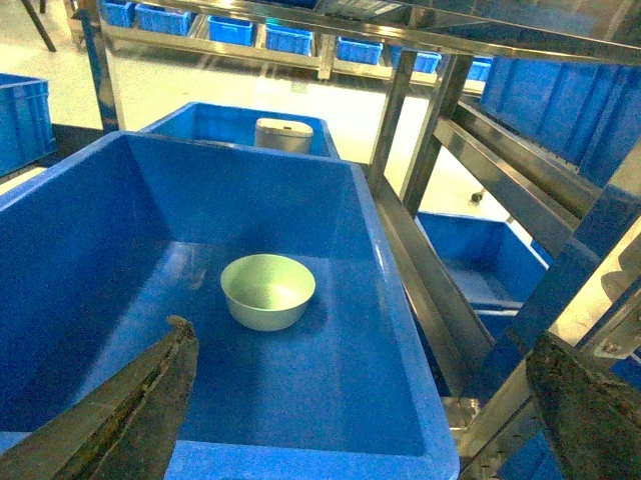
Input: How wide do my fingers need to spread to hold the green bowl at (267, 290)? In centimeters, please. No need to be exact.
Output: About 12 centimeters, judging by the image.
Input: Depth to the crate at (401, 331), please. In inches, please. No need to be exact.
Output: About 11 inches from the camera.
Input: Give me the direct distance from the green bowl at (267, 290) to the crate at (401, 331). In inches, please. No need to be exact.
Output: That's roughly 12 inches.
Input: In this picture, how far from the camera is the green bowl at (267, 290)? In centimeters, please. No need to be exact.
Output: I'd say 57 centimeters.
